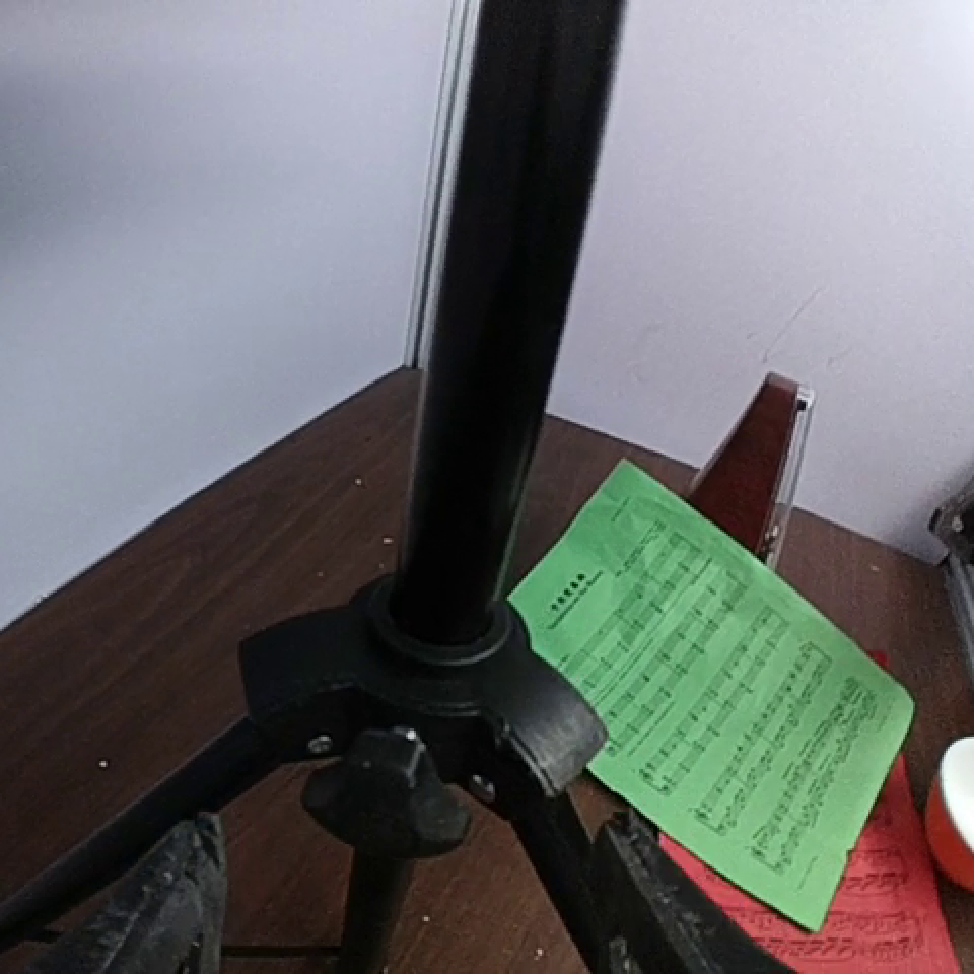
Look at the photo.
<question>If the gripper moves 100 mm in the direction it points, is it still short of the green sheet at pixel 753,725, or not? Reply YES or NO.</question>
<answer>YES</answer>
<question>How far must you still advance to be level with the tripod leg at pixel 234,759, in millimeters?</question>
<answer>27</answer>
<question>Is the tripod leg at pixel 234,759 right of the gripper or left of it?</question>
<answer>left</answer>
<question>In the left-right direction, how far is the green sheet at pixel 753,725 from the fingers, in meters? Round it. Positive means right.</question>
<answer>0.23</answer>
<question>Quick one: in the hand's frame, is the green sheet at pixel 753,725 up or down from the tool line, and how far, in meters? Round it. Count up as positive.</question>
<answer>-0.21</answer>
